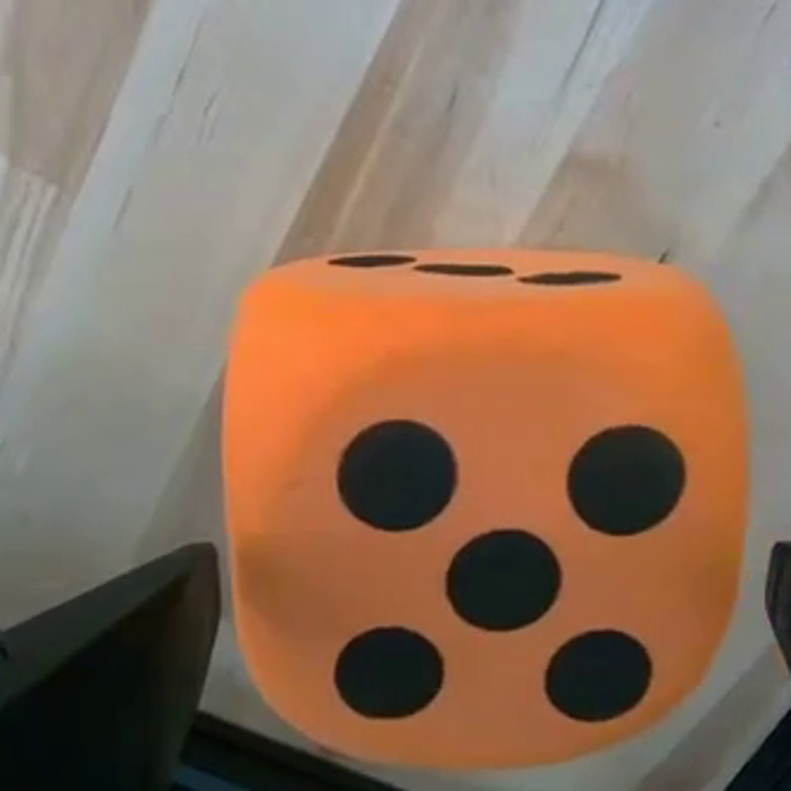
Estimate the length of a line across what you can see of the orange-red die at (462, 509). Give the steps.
Real span ≈ 7.6 cm
Opposite edges: (225, 509), (744, 509)
Span in the image = 744 - 225 = 519 px
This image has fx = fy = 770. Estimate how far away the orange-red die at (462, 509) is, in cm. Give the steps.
Distance = focal length * real span / span in the image = 770 * 7.6 / 519 = 11.3 cm
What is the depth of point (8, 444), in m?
0.186
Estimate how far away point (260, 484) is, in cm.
10.8
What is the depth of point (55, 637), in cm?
7.5
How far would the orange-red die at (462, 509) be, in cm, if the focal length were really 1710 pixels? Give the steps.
Distance = focal length * real span / span in the image = 1710 * 7.6 / 519 = 25.0 cm
